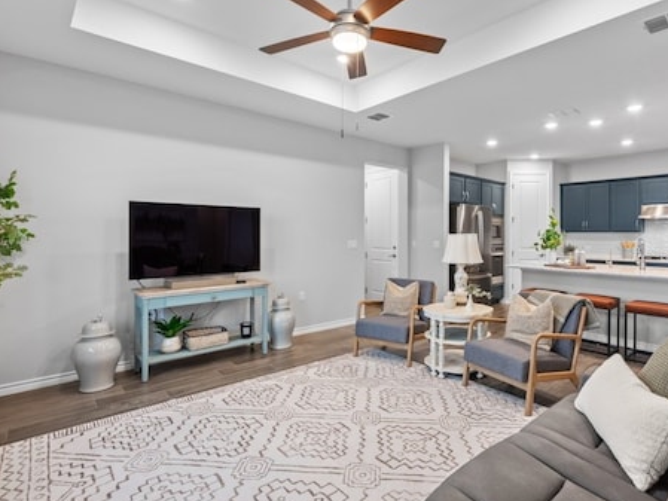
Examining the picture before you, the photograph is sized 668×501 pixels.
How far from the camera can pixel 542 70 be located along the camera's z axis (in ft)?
10.8

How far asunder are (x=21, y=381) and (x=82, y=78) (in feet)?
8.62

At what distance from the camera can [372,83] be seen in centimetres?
447

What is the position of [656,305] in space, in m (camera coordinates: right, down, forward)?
(3.21, 0.55, 3.76)

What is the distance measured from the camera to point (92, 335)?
3.64 meters

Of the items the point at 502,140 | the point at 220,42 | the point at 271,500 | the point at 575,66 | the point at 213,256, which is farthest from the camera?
the point at 502,140

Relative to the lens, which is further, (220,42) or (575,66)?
(220,42)

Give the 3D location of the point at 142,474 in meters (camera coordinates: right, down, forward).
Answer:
(-1.02, 1.22, 2.43)

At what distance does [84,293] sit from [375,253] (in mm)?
4610

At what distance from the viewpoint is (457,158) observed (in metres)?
7.36

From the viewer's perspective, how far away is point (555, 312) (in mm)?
3086

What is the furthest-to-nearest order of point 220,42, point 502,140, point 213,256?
point 502,140, point 213,256, point 220,42

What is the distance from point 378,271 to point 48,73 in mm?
5217

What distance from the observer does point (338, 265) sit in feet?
18.7

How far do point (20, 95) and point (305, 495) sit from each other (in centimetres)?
379

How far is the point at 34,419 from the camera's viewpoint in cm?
318

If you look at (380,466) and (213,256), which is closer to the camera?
(380,466)

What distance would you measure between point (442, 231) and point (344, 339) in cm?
235

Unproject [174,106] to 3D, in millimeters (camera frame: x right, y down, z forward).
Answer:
(-1594, -1485, 4351)

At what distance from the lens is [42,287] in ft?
12.4

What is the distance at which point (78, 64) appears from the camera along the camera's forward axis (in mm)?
3751

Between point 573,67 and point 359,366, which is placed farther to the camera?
point 359,366

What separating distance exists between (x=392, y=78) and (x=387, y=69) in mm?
106
